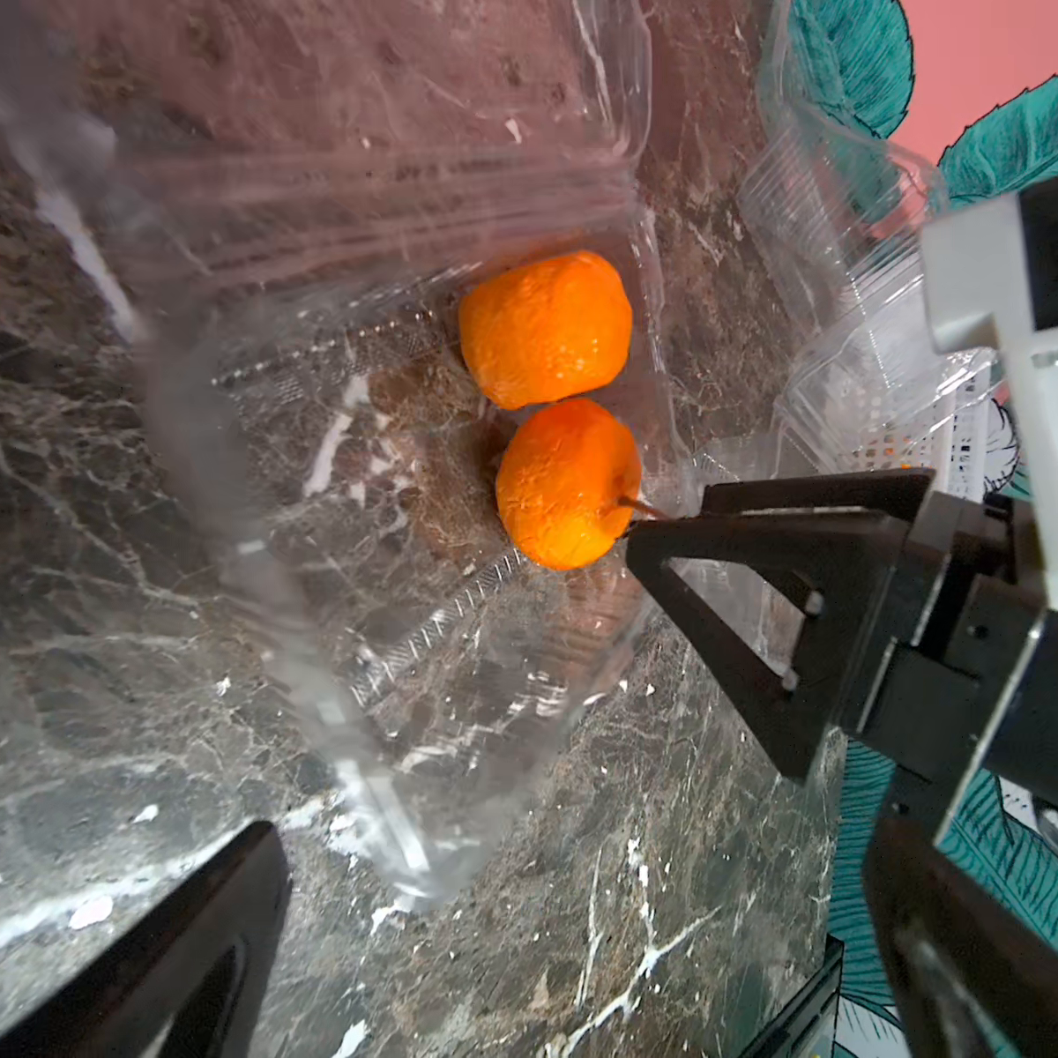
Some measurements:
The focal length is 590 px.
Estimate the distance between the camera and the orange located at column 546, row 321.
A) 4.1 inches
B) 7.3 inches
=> B
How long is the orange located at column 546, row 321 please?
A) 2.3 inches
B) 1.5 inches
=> A
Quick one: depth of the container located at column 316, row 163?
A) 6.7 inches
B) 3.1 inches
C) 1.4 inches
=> A
